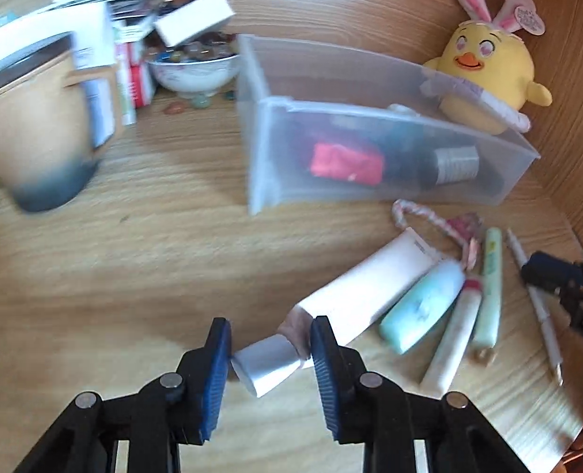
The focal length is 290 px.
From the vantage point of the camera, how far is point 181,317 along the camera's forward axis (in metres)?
0.133

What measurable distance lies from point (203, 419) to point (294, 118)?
13.2 cm

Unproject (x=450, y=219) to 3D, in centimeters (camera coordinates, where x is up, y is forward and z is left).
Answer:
(1.5, 20.9, -12.8)

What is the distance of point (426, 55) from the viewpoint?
36.6 cm

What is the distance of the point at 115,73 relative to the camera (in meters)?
0.127

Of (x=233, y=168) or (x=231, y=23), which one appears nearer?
(x=233, y=168)

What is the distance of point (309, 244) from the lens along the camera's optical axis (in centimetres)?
17.6

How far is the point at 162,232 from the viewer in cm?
16.5

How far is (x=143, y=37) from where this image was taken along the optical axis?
20.2 centimetres

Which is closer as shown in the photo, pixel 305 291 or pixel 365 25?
pixel 305 291

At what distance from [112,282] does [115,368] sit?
50 mm

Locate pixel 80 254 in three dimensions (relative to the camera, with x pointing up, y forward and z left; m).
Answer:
(-0.009, 0.145, 0.130)

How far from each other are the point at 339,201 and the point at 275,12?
10.83 inches

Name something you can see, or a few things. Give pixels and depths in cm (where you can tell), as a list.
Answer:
- white tube (454, 335): 13.4 cm
- brown mug (36, 122)
- white cap (267, 366): 11.0 cm
- pink tube (371, 288): 14.5 cm
- pale blue tube (423, 307): 14.3 cm

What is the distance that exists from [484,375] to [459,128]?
0.514ft

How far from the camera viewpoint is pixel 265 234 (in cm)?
17.5

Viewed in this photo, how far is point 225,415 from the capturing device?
0.352 feet
